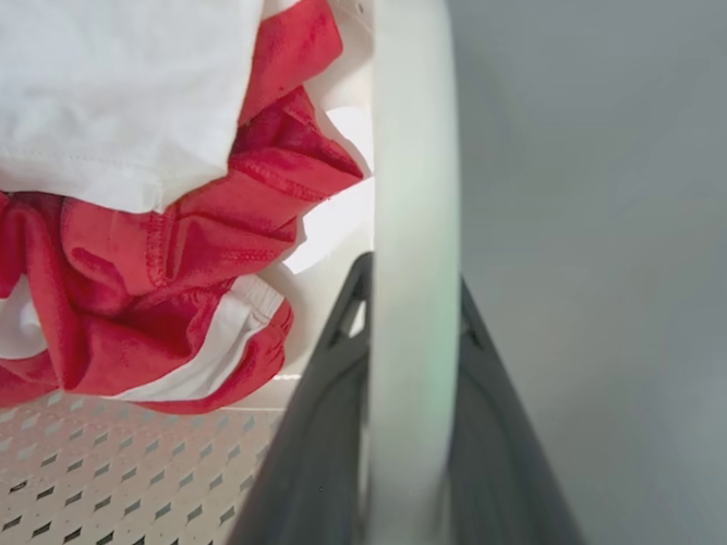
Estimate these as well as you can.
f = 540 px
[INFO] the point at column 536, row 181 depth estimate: 368 millimetres
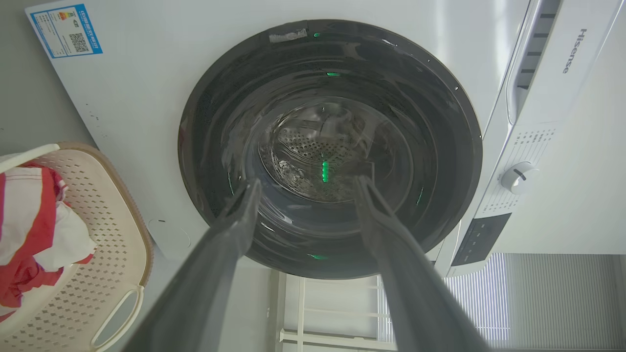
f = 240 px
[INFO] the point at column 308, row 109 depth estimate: 397 millimetres
